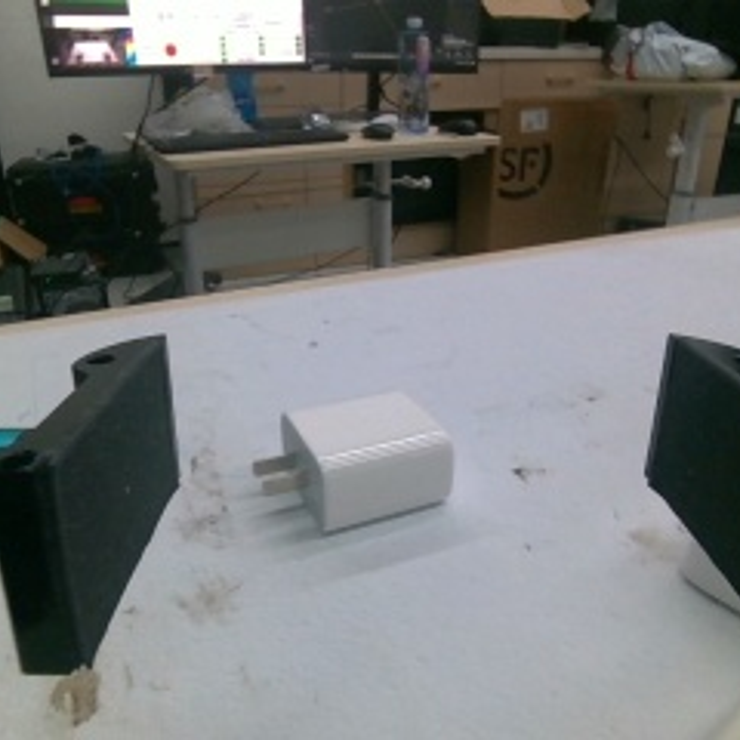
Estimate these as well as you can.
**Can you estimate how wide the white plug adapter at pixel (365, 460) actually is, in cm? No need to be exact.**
4 cm

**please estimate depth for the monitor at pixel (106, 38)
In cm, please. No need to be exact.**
148 cm

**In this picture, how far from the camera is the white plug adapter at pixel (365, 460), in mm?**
221 mm

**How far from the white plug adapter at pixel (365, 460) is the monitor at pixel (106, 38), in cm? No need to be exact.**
158 cm

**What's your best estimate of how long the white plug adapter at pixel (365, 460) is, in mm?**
68 mm

